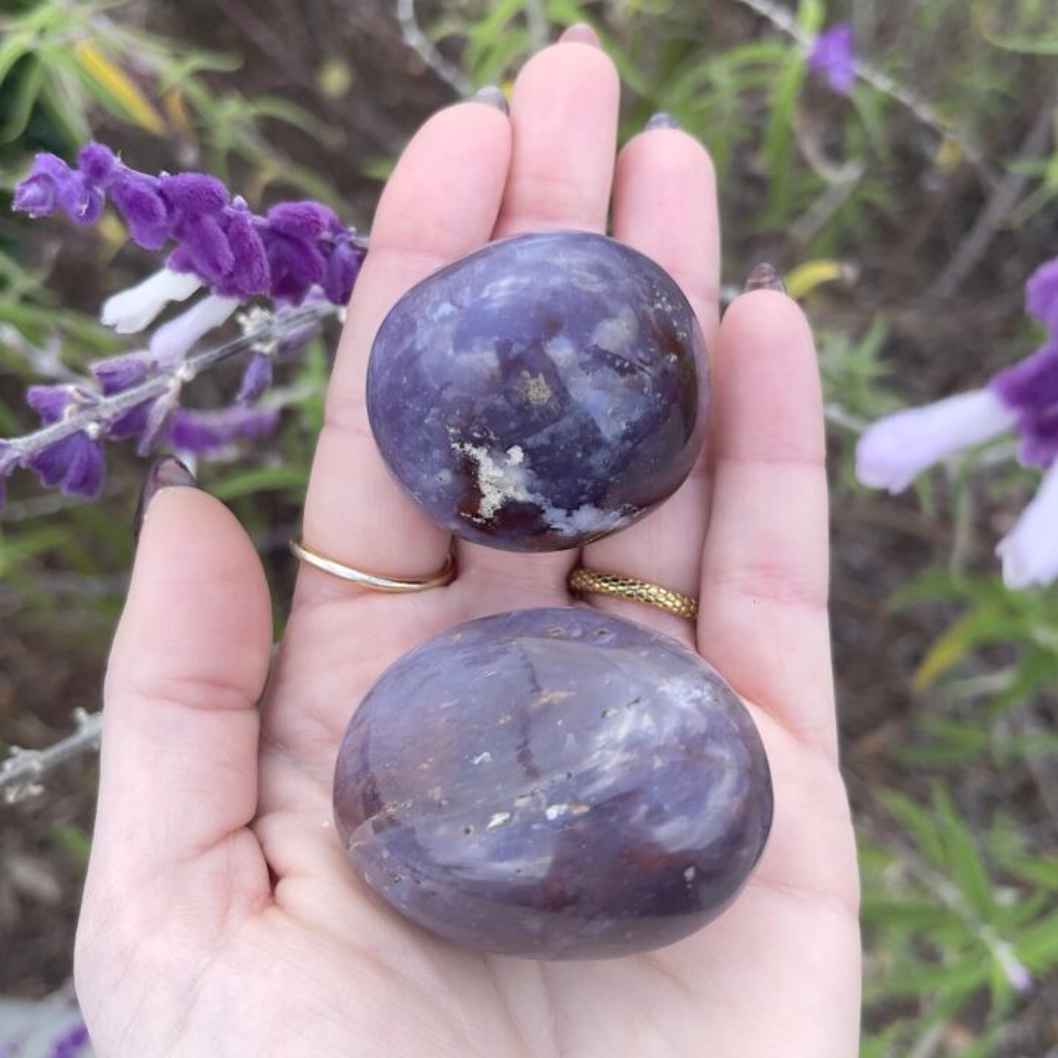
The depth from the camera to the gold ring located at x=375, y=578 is 25.5 cm.
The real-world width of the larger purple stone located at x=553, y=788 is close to 5.4 cm.
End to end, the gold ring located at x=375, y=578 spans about 2.3 cm.
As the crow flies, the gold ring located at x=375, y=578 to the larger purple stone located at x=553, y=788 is 5.2 cm.
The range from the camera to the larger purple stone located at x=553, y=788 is 21.7 cm.
